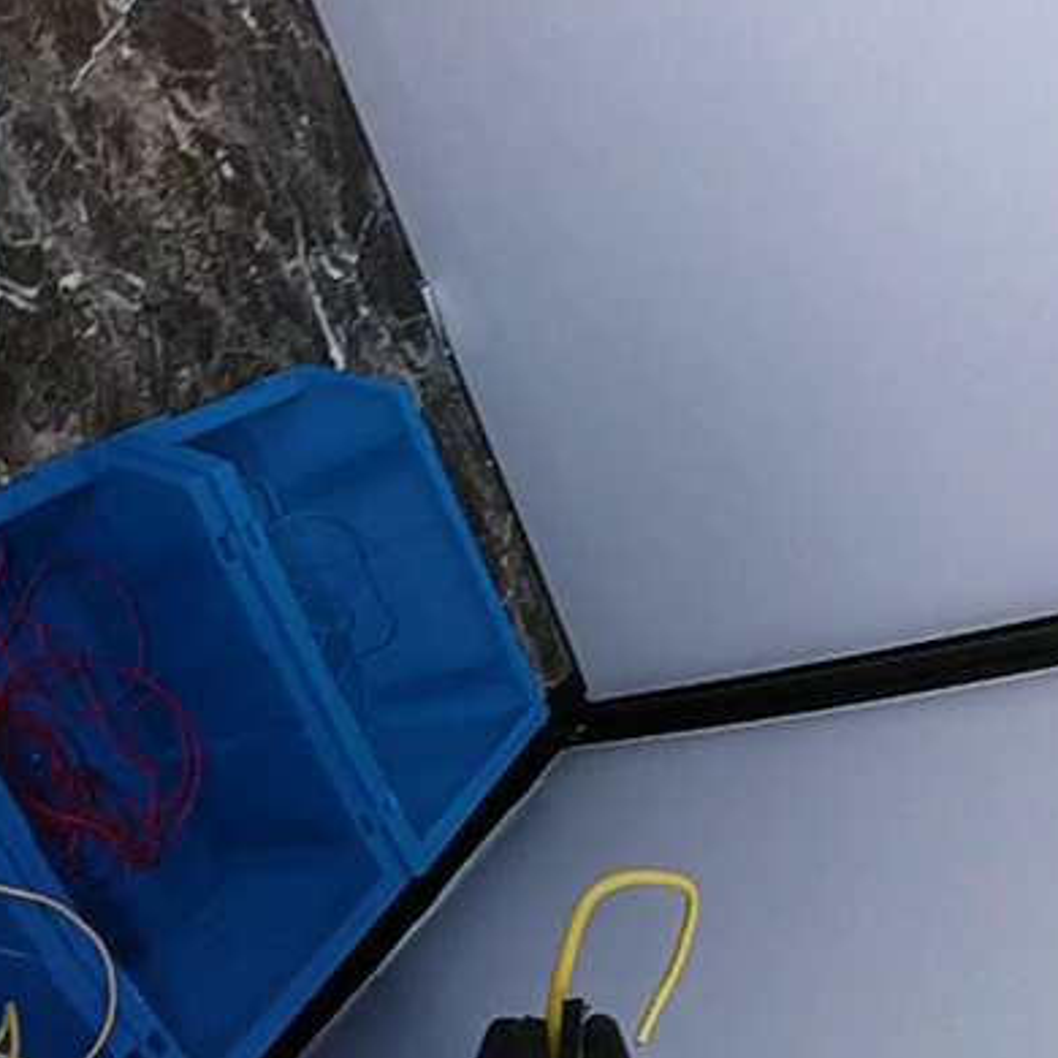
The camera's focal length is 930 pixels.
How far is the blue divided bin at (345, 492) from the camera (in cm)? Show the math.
Physical size ≈ 24.2 cm
Edges: (250, 388), (502, 771)
Apparent size = √((502 − 250)² + (771 − 388)²) = 458 px
Depth = focal length × physical size / apparent size = 930 × 24.2 / 458 = 49.1 cm
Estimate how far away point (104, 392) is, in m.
0.447
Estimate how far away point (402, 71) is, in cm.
68.6
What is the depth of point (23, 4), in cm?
42.0
